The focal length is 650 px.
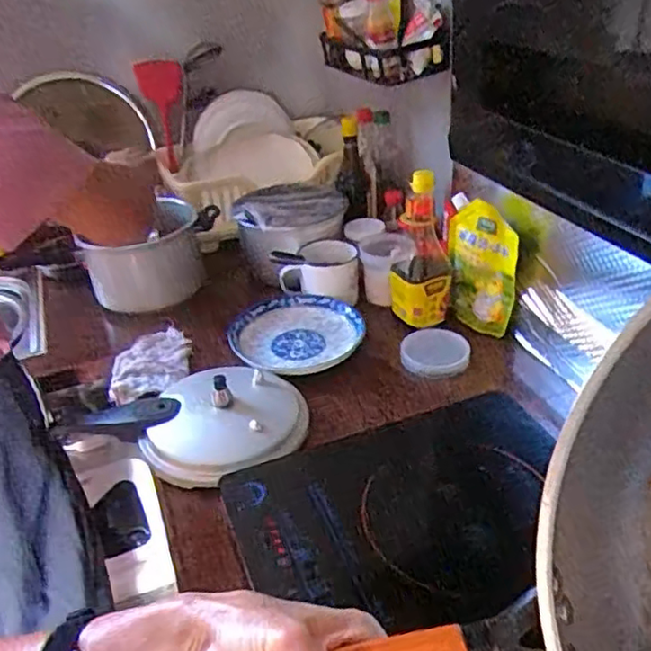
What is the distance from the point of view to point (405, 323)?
106.6 cm

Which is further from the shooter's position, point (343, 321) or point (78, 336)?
point (78, 336)

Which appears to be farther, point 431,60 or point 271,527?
point 431,60

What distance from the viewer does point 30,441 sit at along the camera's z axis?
839 mm

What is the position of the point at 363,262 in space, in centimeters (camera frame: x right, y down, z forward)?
(6.5, -10.8, 110.0)

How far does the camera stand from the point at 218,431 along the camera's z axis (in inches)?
32.56

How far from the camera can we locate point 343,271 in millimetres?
1080

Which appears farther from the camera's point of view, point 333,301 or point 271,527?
point 333,301

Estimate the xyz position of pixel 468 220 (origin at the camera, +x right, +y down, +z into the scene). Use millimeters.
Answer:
(225, -166, 1024)

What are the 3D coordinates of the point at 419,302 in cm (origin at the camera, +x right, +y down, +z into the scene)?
(14.7, -3.6, 101.1)

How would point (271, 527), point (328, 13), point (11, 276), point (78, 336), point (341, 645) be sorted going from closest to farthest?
1. point (341, 645)
2. point (271, 527)
3. point (328, 13)
4. point (11, 276)
5. point (78, 336)

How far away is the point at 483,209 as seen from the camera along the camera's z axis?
3.298ft

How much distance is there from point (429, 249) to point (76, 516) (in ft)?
2.239

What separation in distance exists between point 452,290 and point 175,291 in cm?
46.4

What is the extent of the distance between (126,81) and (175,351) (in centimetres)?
71.8

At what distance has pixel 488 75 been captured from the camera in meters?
0.878

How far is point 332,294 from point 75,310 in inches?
22.14

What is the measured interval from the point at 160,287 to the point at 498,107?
0.600m

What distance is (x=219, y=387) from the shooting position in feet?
2.731

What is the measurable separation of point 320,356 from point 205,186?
0.467 meters

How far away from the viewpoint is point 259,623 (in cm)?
30.0

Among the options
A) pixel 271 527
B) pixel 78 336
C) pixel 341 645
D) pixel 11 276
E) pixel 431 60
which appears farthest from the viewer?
pixel 78 336

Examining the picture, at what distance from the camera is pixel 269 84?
1440mm
